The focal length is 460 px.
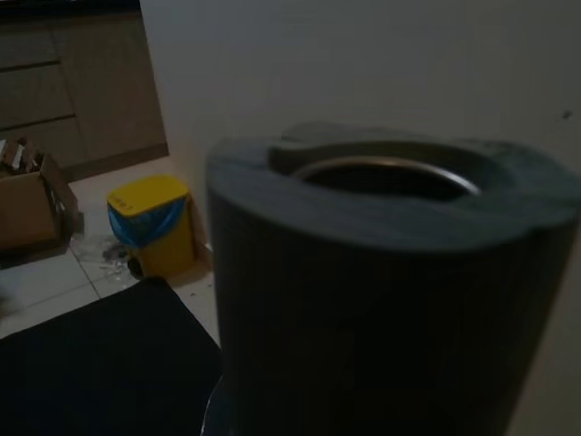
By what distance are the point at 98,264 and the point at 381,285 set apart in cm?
156.2

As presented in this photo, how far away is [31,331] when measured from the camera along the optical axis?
122.5cm

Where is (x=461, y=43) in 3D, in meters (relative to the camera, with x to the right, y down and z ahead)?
(0.202, -0.206, 0.547)

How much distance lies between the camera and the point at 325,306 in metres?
0.10

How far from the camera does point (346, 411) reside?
0.11 m

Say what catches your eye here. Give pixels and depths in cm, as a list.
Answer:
- grey broom handle (397,295): 8.4 cm

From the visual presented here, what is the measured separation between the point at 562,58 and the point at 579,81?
2.9cm

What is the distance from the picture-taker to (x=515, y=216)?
11.0cm

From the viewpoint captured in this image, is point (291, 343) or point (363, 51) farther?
point (363, 51)

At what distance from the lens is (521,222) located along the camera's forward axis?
11.2cm

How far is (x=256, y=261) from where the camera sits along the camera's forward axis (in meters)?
0.11

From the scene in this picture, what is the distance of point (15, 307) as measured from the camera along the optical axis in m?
1.31

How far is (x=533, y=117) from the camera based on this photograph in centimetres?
50.8

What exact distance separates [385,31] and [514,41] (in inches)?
7.17

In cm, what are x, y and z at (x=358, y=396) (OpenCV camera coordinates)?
(1.5, 4.1, 10.6)

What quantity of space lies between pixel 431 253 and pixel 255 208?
0.04 metres

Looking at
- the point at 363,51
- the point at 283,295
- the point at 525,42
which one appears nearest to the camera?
the point at 283,295

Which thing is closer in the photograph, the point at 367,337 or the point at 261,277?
the point at 367,337
